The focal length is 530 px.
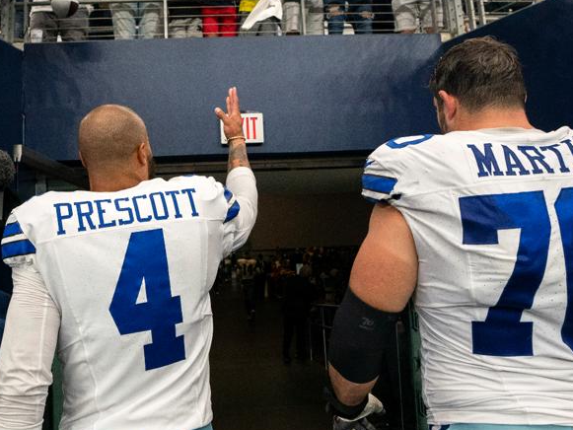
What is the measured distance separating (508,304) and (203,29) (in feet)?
15.4

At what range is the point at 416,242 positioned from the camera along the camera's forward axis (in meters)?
1.48

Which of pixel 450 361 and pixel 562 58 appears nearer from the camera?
pixel 450 361

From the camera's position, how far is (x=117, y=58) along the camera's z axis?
4.72m

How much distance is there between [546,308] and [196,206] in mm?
963

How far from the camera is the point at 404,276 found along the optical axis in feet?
4.87

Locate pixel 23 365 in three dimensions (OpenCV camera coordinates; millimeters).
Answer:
(-723, 413, 1404)

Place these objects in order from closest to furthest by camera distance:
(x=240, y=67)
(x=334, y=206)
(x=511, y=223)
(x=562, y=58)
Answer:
(x=511, y=223)
(x=562, y=58)
(x=240, y=67)
(x=334, y=206)

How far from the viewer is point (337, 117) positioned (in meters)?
5.03

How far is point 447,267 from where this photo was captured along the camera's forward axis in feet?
4.76

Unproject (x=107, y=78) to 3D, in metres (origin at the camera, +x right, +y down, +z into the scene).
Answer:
(-1.65, -1.26, 4.70)

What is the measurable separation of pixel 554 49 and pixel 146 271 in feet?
12.1

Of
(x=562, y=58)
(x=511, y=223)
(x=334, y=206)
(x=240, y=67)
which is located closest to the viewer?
(x=511, y=223)

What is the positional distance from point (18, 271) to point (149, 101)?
3527 mm

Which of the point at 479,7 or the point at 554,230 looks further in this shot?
the point at 479,7

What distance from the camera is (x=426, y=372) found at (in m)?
1.58

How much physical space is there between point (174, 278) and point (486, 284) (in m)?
0.84

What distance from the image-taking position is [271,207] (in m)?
11.7

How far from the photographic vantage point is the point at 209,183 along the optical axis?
169 cm

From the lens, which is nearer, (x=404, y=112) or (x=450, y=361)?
(x=450, y=361)

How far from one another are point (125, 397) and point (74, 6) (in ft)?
12.1

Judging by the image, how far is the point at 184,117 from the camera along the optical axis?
4824 millimetres

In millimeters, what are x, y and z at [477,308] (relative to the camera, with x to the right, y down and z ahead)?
(480, 236, 1456)
